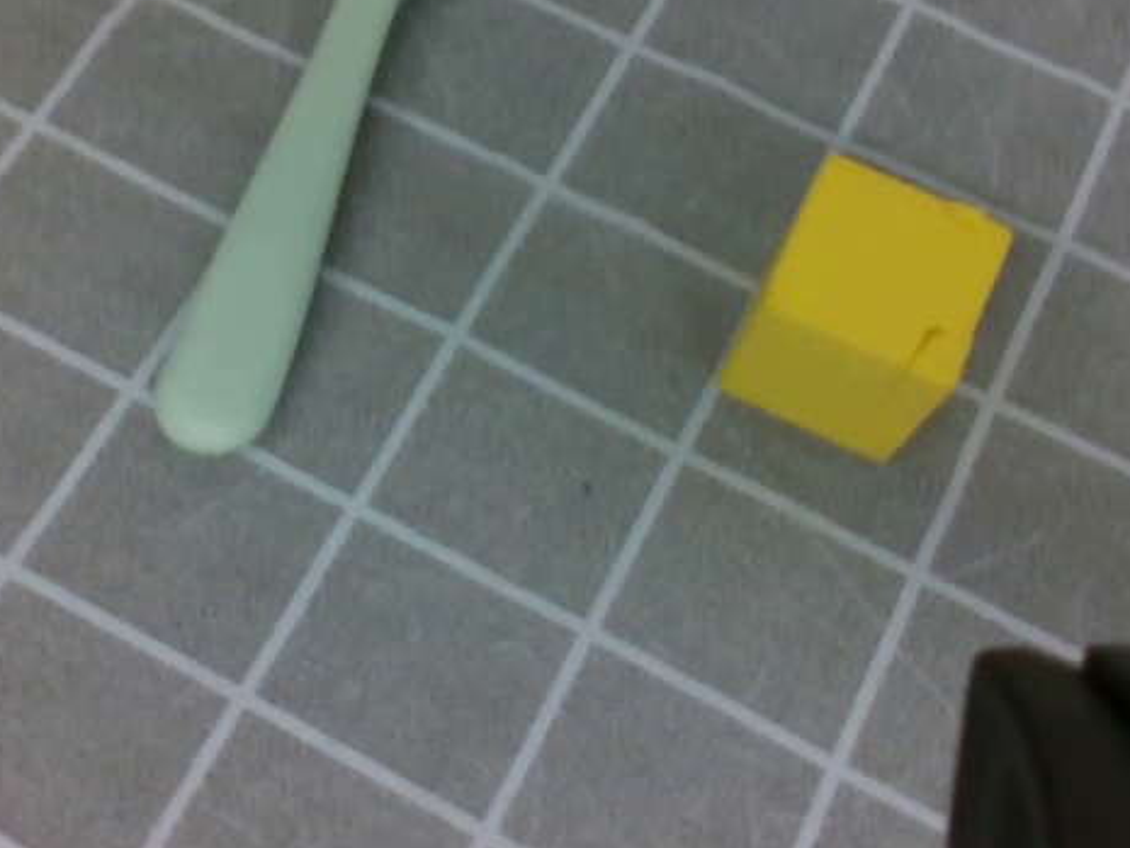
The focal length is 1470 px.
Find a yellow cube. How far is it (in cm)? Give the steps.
Position in the image: (854, 348)
Opposite edges: (816, 431), (924, 192)
Apparent size = √((924 - 816)² + (431 - 192)²) = 262 px
Actual size ≈ 4.8 cm
Depth = focal length × actual size / apparent size = 1470 × 4.8 / 262 = 26.9 cm
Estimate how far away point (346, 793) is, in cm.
25.2
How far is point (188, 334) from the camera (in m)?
0.28
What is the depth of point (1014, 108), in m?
0.31
